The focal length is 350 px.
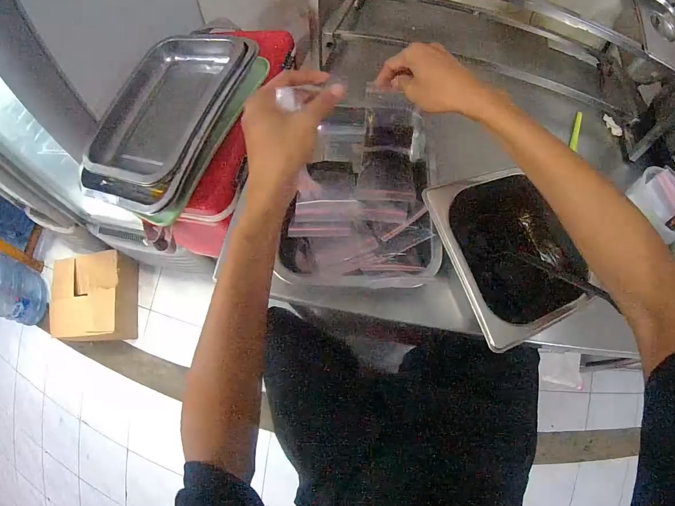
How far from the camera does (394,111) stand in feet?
1.361

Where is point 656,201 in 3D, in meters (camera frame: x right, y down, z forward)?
(0.486, -0.083, 0.372)

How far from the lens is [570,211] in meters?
0.242

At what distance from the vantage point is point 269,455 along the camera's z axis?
1.089 meters

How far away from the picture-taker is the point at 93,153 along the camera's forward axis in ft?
1.389

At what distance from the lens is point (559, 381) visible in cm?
85.8

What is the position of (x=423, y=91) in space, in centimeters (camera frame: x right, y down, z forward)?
(7.8, -15.6, 30.4)

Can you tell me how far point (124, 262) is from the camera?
4.044 ft

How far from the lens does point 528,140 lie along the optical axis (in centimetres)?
25.3

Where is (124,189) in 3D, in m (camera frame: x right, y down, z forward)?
(-0.309, -0.087, 0.429)

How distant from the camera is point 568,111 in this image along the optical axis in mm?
527

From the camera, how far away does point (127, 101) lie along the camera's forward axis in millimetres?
442
